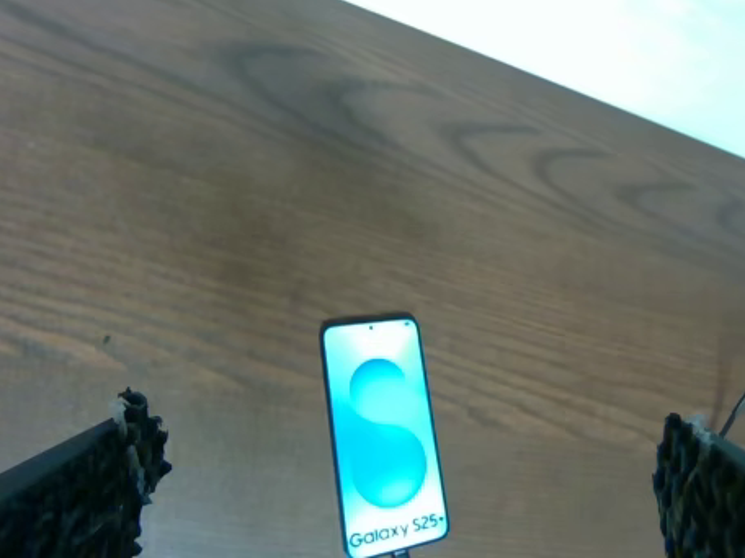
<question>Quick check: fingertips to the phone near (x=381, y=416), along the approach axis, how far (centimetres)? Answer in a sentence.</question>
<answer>The approach-axis offset between the TCP and the phone near (x=381, y=416) is 22.0 cm.</answer>
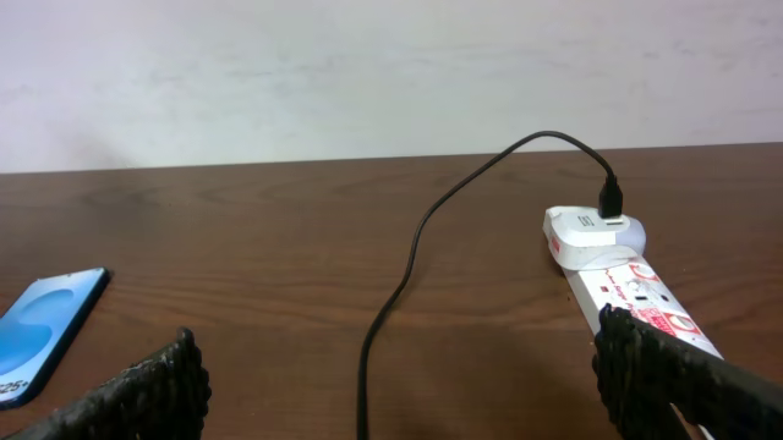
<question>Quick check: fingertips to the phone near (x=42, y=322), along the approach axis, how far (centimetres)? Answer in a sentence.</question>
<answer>The approach-axis offset between the TCP and the phone near (x=42, y=322) is 20.5 cm.</answer>
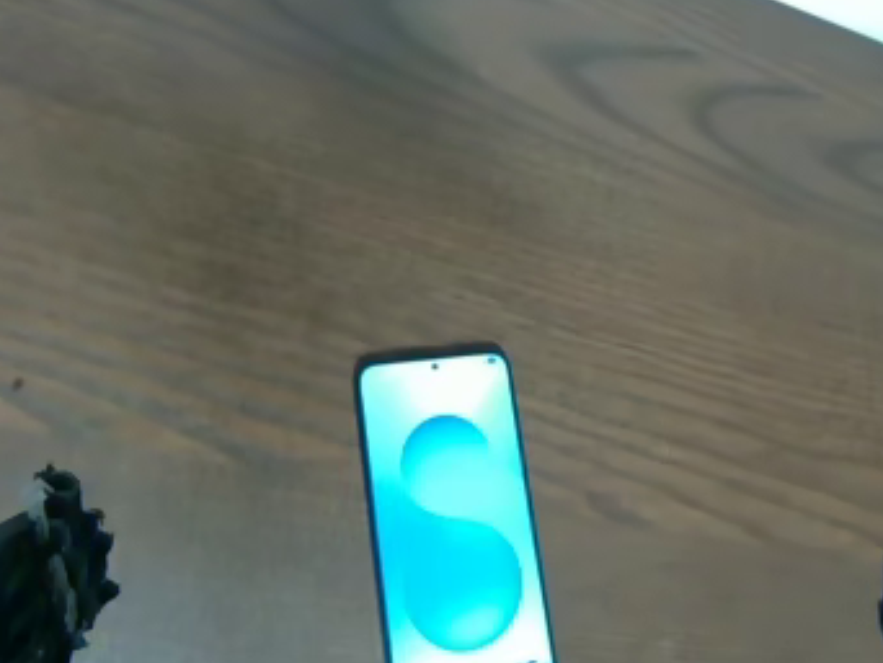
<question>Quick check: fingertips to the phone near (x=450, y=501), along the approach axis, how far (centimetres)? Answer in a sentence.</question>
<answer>The approach-axis offset between the TCP and the phone near (x=450, y=501) is 22.2 cm.</answer>
